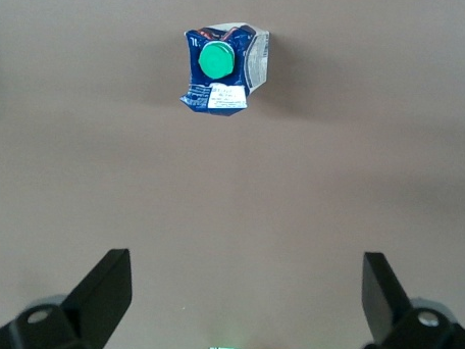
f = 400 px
Query: Where is the milk @ column 220, row 68 vertically relative to where my hand is pointing, in the wrist camera image? I need it in metres.
Result: up: 0.081
Query: Please report the left/right offset of the milk @ column 220, row 68 from the gripper. I need it in metres.
Result: left: 0.038
Query: How far past the fingertips, in the pointing direction, is the milk @ column 220, row 68? I need it in metres. Digits only.
Result: 0.206
